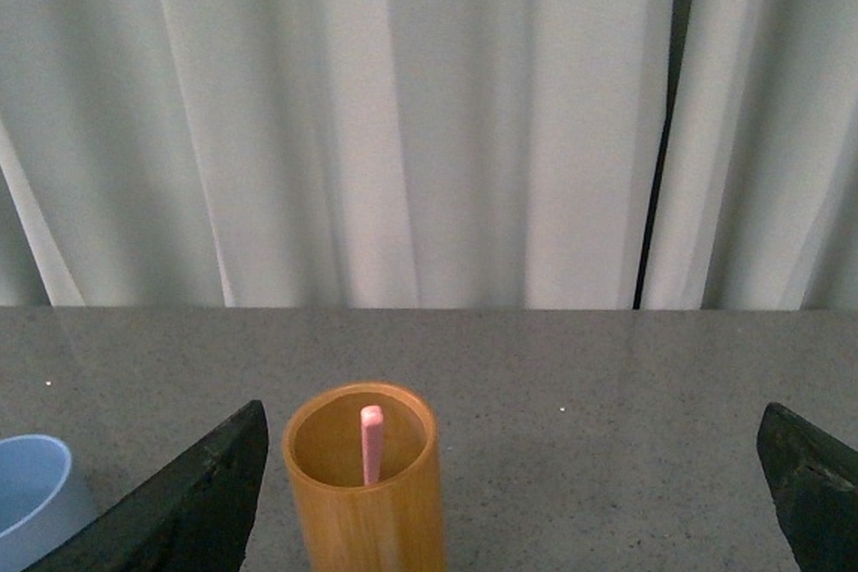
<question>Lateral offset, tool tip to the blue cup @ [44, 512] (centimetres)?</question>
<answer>Left by 21.7 centimetres.</answer>
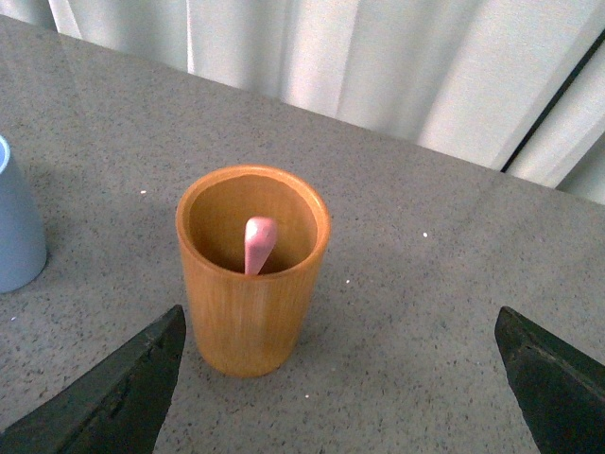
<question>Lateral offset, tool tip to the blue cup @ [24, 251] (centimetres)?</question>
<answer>Left by 20.5 centimetres.</answer>
